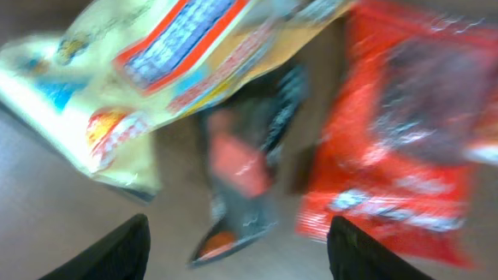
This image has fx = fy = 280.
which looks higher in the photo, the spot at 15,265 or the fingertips The fingertips
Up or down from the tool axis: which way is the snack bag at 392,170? Down
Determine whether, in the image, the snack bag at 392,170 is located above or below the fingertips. Above
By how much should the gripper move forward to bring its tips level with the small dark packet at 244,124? 11.4 centimetres
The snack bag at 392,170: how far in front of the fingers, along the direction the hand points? 7.6 centimetres
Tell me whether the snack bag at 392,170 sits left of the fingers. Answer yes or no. No
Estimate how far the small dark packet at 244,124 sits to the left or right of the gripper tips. Right: 0.5 centimetres
